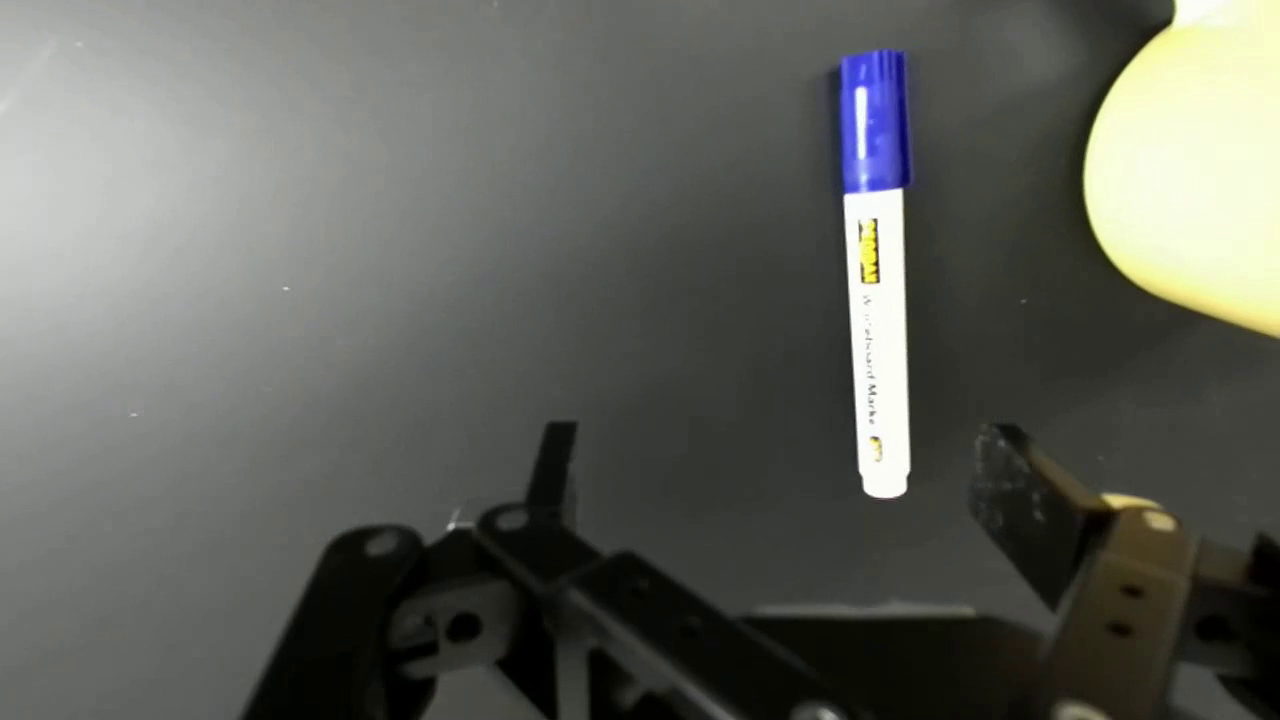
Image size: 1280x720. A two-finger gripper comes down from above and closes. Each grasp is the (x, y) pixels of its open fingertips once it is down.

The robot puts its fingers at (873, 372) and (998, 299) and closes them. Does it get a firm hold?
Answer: No

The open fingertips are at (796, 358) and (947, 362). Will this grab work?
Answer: Yes

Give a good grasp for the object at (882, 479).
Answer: [[807, 293], [933, 279]]

